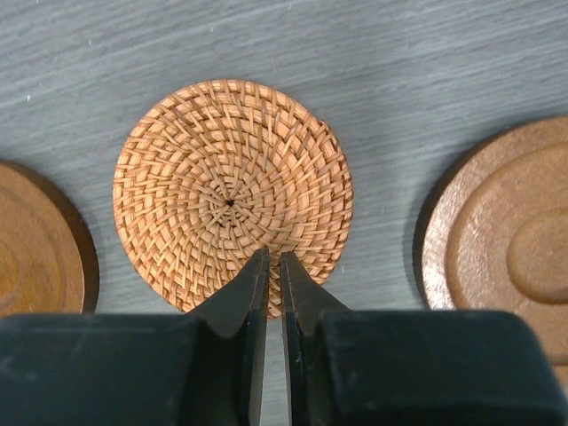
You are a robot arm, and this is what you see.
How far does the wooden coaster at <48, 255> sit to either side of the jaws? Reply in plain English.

Roughly 10.5 cm to the left for the wooden coaster at <48, 255>.

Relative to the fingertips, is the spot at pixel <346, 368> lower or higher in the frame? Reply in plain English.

The spot at pixel <346, 368> is lower in the frame.

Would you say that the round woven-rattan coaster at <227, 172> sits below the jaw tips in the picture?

No.

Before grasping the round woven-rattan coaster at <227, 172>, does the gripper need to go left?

yes

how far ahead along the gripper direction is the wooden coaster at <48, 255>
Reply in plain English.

0.7 cm in the pointing direction.

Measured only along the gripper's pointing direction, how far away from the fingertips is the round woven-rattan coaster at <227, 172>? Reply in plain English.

About 2.8 cm.

